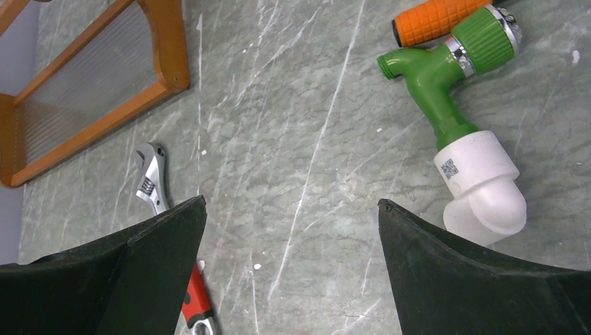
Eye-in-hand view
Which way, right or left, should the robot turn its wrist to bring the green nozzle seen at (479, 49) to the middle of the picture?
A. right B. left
A

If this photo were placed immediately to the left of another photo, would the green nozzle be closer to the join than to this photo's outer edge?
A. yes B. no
A

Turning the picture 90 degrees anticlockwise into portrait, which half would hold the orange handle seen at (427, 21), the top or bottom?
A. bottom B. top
B

